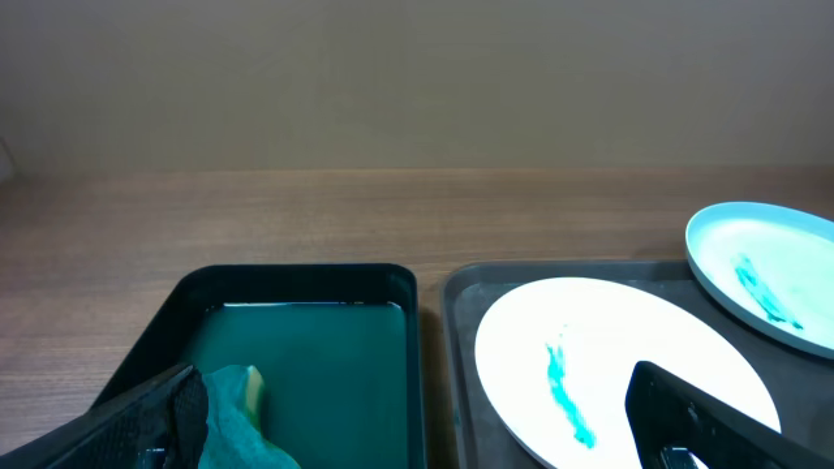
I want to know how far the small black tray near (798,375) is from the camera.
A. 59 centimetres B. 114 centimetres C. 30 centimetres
C
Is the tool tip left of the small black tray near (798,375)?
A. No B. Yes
B
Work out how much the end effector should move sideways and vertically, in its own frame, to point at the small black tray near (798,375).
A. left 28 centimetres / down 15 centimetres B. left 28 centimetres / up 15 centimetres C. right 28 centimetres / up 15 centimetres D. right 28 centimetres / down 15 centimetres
D
